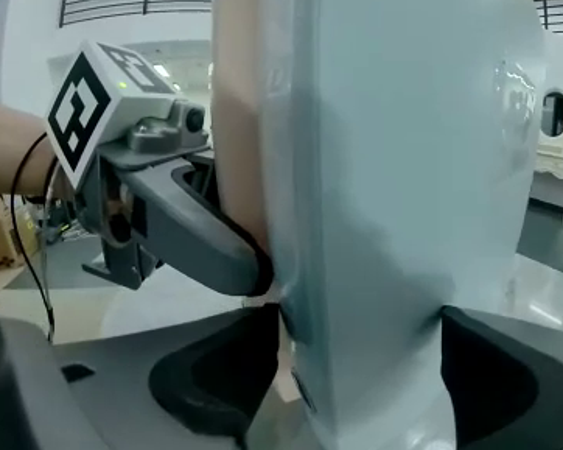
[request] What's the camera's distance to the surface at 546,14? In feet, please.
[reply] 4.2
[request] How far does the surface at 548,103 lie from the point of view of this shot? In feet, please.
[reply] 4.4
[request] Taking the surface at 557,321 as the reference, how far behind it is the surface at 535,181 in depth? In feet, please.
[reply] 5.1
[request] What's the range from the camera to the surface at 548,100? In feet, please.
[reply] 4.3
